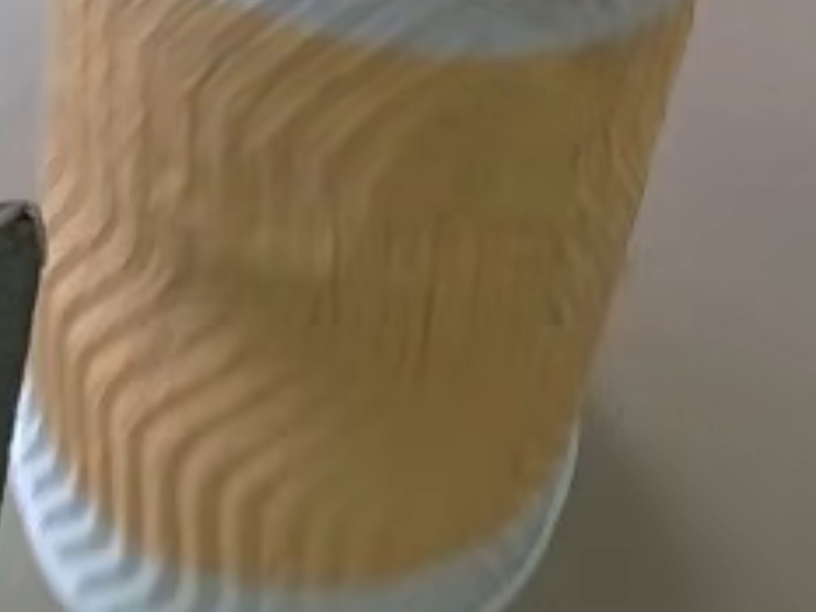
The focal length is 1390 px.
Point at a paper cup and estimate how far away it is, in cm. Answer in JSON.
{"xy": [341, 201], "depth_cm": 11.5}
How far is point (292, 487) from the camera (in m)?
0.135
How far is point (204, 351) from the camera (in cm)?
12.8
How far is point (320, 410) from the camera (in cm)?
12.9
